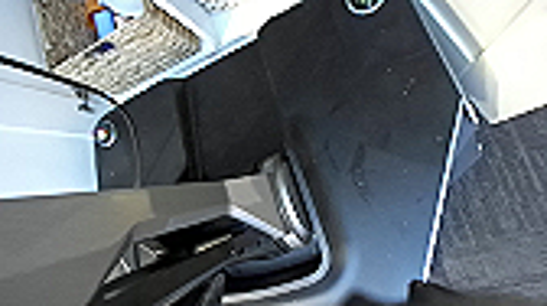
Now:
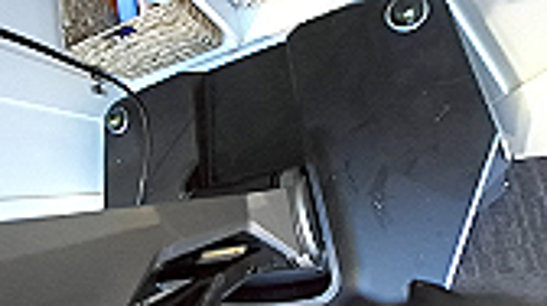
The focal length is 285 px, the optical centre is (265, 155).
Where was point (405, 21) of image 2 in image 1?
[365, 4]
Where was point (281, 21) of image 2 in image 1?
[254, 20]
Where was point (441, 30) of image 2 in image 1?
[400, 9]
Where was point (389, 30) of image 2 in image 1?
[350, 15]
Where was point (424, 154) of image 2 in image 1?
[397, 128]
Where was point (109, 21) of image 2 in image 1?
[88, 39]
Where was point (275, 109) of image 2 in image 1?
[254, 103]
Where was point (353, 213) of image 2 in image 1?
[336, 192]
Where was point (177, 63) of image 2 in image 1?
[159, 73]
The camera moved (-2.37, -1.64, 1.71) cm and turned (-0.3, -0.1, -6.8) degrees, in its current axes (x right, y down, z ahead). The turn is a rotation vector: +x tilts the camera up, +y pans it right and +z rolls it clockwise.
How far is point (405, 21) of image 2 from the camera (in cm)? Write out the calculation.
Match in image 1: (365, 4)
Lens distortion: small
Without the rotation = (365, 4) rotated by (0.3, 0.1, 6.8) degrees = (383, 15)
Parallax in x = 383 − 405 = -22 px
Pixels from centre = 383 − 265 = 118 px
Depth = (focal length × move right − pixels from centre × move ahead) / parallax = (285 × (-2.37) − 118 × 1.71) / (-22) = (-675.45 − 201.78) / (-22) = -877.23 / (-22) = 39.9 cm
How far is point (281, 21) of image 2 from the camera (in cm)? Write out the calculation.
Match in image 1: (254, 20)
Lens distortion: small
Without the rotation = (254, 20) rotated by (0.3, 0.1, 6.8) degrees = (271, 18)
Parallax in x = 271 − 281 = -10 px
Pixels from centre = 271 − 265 = 6 px
Depth = (focal length × move right − pixels from centre × move ahead) / parallax = (285 × (-2.37) − 6 × 1.71) / (-10) = (-675.45 − 10.26) / (-10) = -685.71 / (-10) = 68.6 cm
